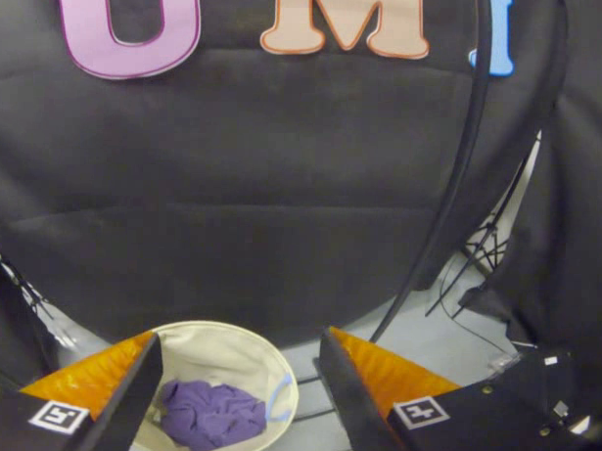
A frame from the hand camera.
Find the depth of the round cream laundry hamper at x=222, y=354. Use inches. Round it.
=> 25
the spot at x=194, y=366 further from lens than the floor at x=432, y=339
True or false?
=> false
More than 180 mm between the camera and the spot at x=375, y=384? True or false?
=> false
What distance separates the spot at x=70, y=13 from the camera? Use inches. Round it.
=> 12
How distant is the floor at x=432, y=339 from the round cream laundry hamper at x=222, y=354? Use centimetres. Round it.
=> 99
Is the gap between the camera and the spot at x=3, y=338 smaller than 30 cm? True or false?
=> false
